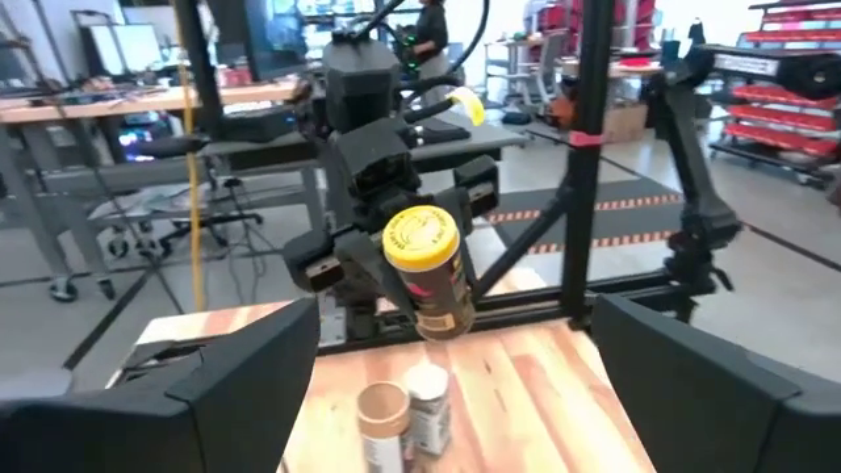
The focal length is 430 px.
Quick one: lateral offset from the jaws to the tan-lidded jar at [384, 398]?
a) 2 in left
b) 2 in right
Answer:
a
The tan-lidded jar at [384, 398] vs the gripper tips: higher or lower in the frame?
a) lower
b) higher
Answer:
a
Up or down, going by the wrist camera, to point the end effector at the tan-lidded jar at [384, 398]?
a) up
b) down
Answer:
b
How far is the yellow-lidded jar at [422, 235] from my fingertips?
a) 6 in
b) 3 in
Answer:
a
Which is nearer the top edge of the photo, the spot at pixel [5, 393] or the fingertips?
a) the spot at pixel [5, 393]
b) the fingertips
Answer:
b
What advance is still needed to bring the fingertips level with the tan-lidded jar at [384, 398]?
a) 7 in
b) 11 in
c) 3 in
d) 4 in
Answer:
b
